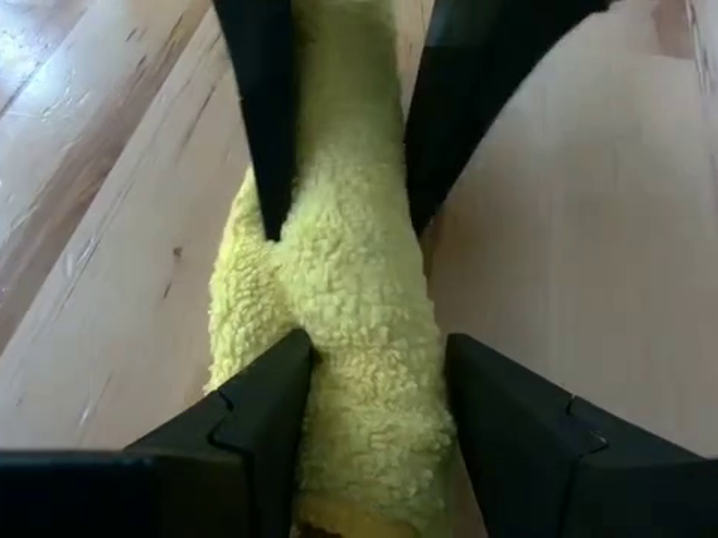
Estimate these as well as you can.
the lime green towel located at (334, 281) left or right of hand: Left.
